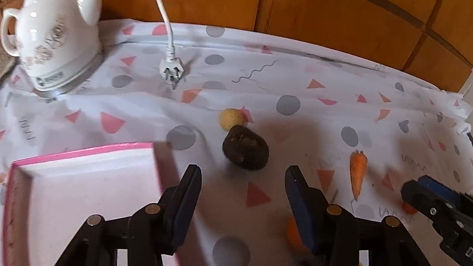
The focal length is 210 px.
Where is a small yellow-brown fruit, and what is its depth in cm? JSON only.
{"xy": [230, 117], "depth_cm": 21.5}
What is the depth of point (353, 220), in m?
0.066
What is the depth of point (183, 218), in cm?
8.0
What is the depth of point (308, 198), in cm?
8.6
